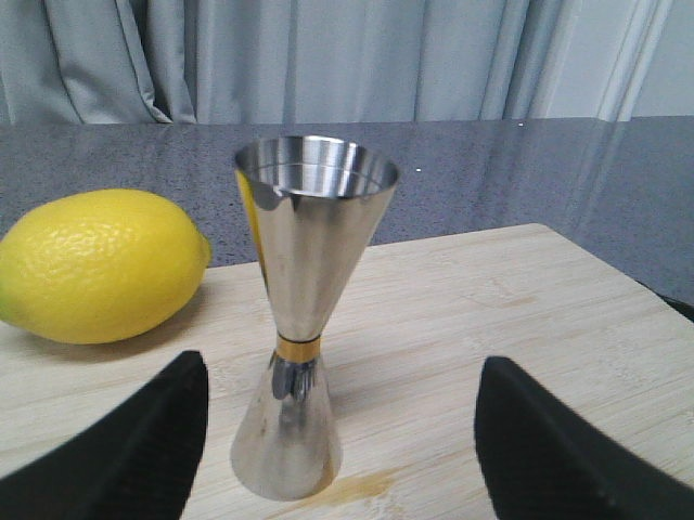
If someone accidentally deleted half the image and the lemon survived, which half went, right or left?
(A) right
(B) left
(A)
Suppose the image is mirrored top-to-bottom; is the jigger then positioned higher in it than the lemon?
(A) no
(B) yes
(A)
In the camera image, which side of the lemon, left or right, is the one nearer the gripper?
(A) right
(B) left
(A)
